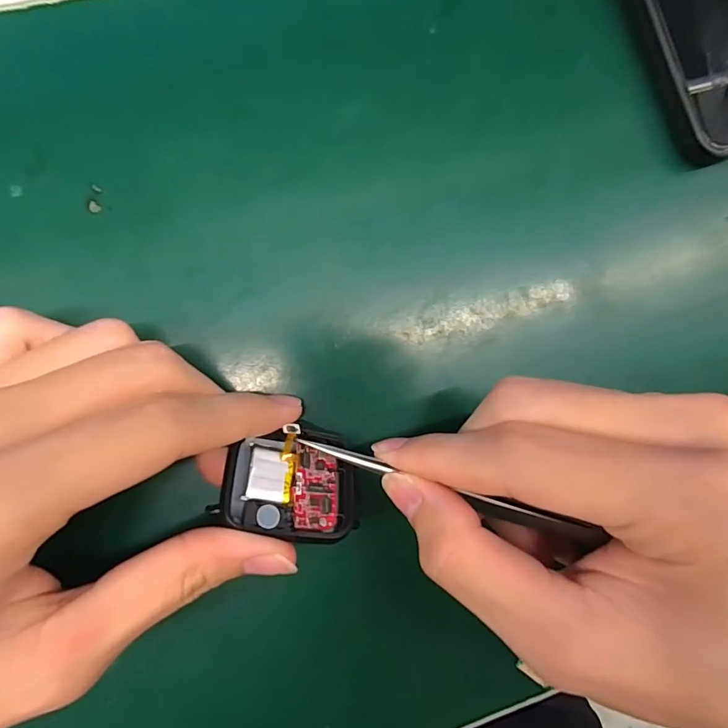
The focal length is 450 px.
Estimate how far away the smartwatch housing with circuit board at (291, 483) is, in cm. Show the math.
Edges: (205, 509), (355, 509)
Real span ≈ 5.0 cm
Span in the image = 355 - 205 = 150 px
Distance from the camera = focal length * real span / span in the image = 450 * 5.0 / 150 = 15.0 cm
